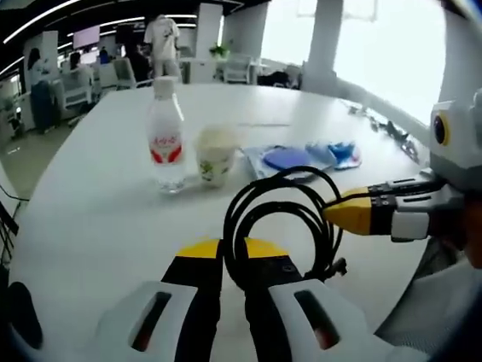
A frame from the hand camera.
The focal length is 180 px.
Edge to edge, how wide is the white paper cup at [217, 144]?
a: 2.4 inches
b: 1.4 inches
-> a
For my depth test, please say which of the bottle at [166, 119] and the white paper cup at [217, 144] is the farther object.
a: the bottle
b: the white paper cup
-> b
How much length does the white paper cup at [217, 144] have?
a: 4.0 inches
b: 1.9 inches
-> a
